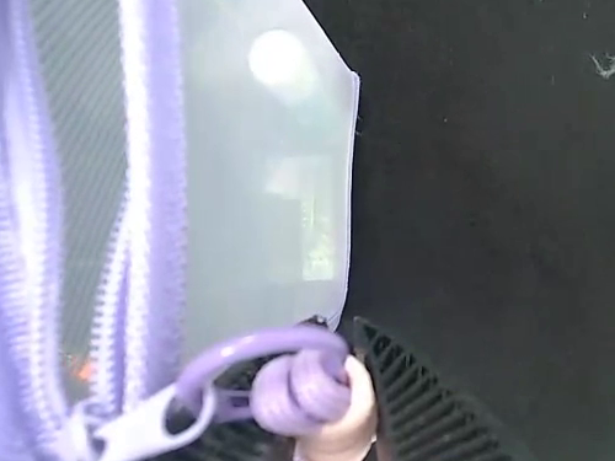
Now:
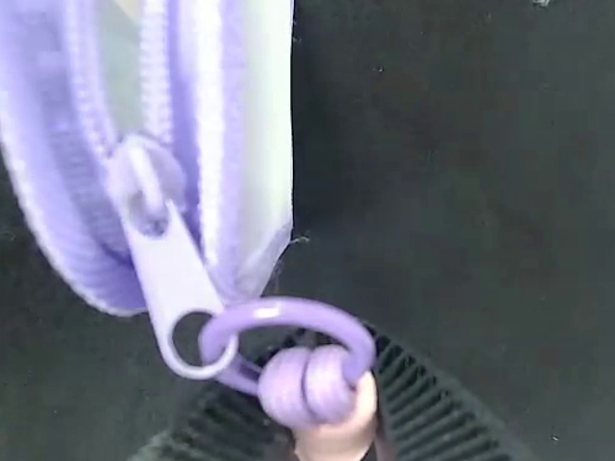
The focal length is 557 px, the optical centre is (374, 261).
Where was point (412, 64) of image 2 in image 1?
[475, 119]
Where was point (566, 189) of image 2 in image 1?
[606, 254]
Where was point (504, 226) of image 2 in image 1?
[543, 282]
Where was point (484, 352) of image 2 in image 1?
[509, 400]
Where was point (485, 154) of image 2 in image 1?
[533, 211]
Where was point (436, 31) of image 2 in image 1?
[501, 90]
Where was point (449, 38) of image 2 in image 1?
[513, 99]
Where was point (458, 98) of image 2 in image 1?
[514, 156]
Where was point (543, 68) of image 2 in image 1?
[597, 136]
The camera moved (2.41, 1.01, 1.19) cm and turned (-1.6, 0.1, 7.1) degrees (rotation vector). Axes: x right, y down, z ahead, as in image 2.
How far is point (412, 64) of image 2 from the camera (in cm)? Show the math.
Same point in image 1: (475, 119)
Lens distortion: small
Corrected for the turn = (475, 119) rotated by (1.6, -0.1, -7.1) degrees = (455, 91)
Disparity in x = 455 − 412 = 43 px
Pixels from centre = 455 − 374 = 81 px
Depth = (focal length × move right − pixels from centre × move ahead) ÷ disparity = (557 × 2.41 − 81 × 1.19) ÷ 43 = (1342.37 − 96.39) ÷ 43 = 1245.98 ÷ 43 = 29.0 cm
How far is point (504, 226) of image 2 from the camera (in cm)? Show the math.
Same point in image 1: (543, 282)
Lens distortion: small
Corrected for the turn = (543, 282) rotated by (1.6, -0.1, -7.1) degrees = (542, 245)
Disparity in x = 542 − 504 = 38 px
Pixels from centre = 542 − 374 = 168 px
Depth = (focal length × move right − pixels from centre × move ahead) ÷ disparity = (557 × 2.41 − 168 × 1.19) ÷ 38 = (1342.37 − 199.92) ÷ 38 = 1142.45 ÷ 38 = 30.1 cm
